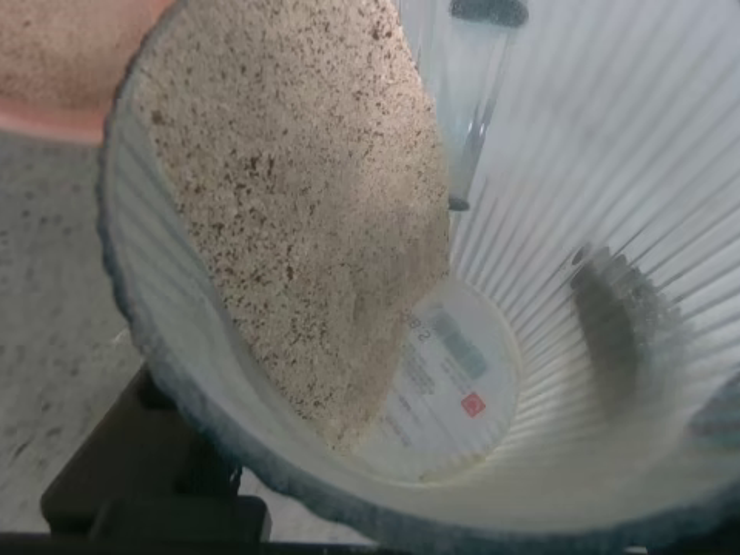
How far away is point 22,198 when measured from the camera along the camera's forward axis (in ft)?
0.572

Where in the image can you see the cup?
(634, 230)

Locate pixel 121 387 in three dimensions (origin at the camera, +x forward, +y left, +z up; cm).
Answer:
(20.5, 10.1, -4.5)

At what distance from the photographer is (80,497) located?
0.067m

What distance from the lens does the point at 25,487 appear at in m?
0.180

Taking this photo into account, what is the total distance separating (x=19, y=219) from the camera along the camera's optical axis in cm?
17.4

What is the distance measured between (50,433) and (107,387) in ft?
0.080

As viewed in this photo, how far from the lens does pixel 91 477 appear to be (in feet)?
0.230

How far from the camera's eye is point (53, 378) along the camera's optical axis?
18.5 centimetres

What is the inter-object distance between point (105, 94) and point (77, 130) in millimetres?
28

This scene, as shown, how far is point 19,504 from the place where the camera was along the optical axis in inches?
7.07

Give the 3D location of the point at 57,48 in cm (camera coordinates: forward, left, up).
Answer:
(15.2, 9.4, 6.9)

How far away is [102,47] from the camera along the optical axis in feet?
0.517

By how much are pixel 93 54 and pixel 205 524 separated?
5.94 inches
